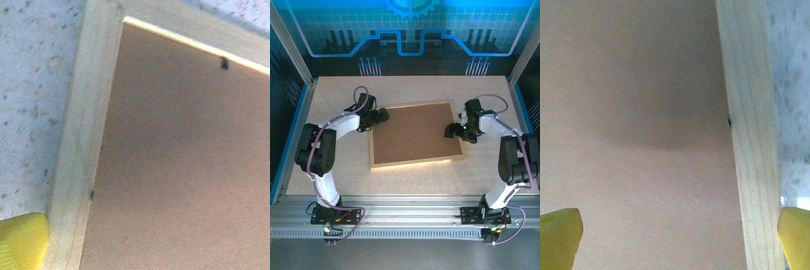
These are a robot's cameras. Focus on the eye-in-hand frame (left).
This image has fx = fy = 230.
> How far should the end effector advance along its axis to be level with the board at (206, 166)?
6.3cm
